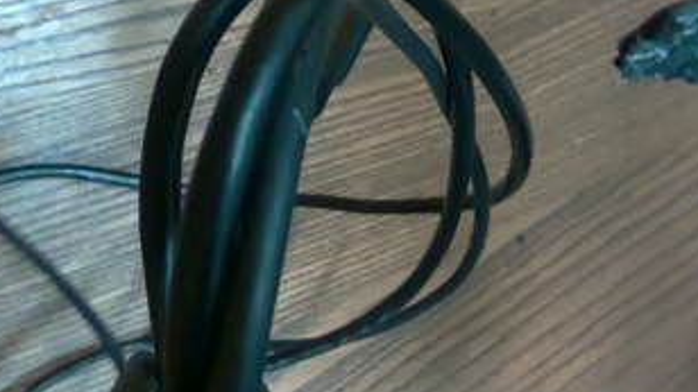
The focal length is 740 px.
How much distance separates the camera from the surface at column 597, row 313?
Approximately 369 mm.
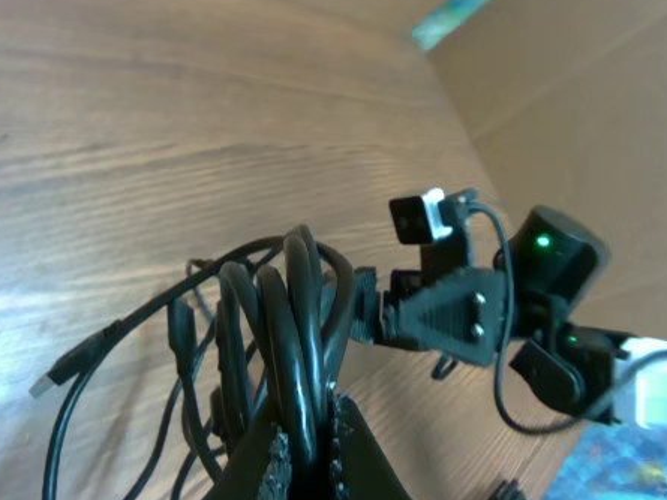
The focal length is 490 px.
How much distance separates the camera from the surface at column 177, row 213?
Approximately 449 mm.
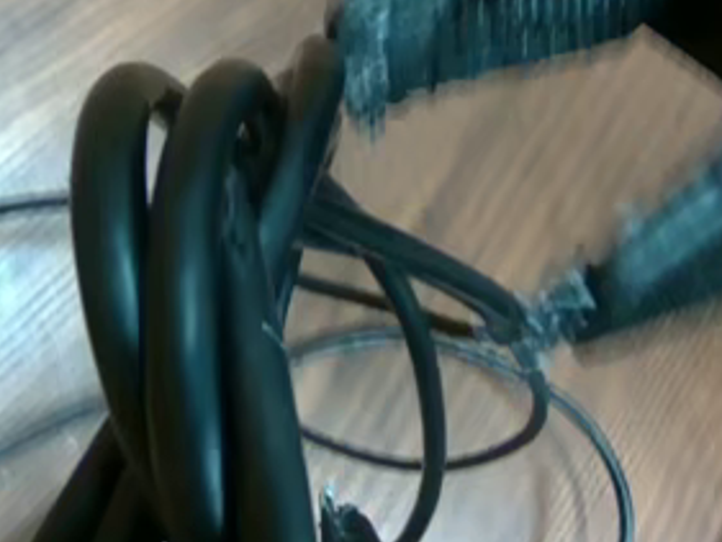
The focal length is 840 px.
How much distance separates the camera from the surface at column 556, row 47?
Approximately 129 mm.
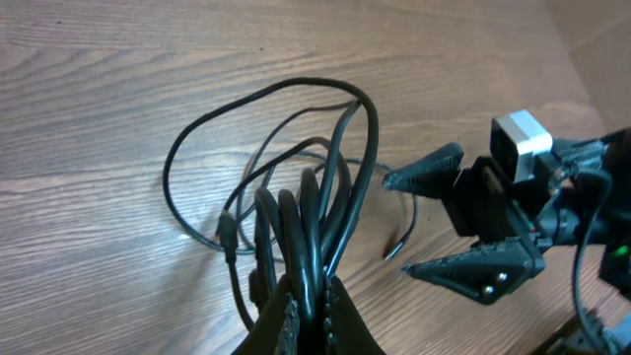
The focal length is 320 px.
How much distance separates the camera from the surface at column 298, row 215?
Approximately 91 mm.
